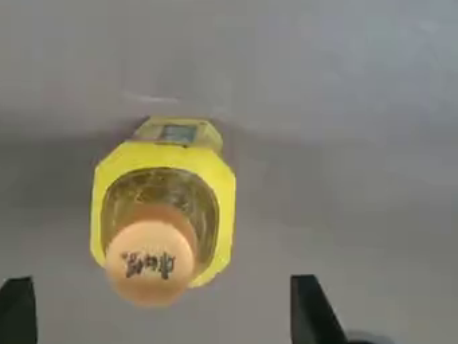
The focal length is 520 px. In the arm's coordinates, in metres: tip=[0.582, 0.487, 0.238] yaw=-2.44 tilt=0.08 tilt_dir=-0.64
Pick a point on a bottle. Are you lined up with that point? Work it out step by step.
Bottle: at (163, 221)
Spot straight below the gripper: (167, 280)
Gap right in the picture ~ -0.001 m
Gap up in the picture ~ 0.017 m
Picture right, in the arm's axes = (cos(yaw), sin(yaw)) = (cos(-2.44), sin(-2.44)) = (-0.764, -0.645)
Picture up, in the arm's axes = (-sin(yaw), cos(yaw)) = (0.645, -0.764)
Move = gap right * picture right + gap up * picture up = -0.001 * (-0.764, -0.645) + 0.017 * (0.645, -0.764) = (0.012, -0.012) m
New position = tip + move = (0.582, 0.487) + (0.012, -0.012) = (0.594, 0.475) m
Distance to move = sqrt(0.012**2 + (-0.012)**2) = 0.017 m
Lined up (within 0.02 m)? 0.017 < 0.02, so yes
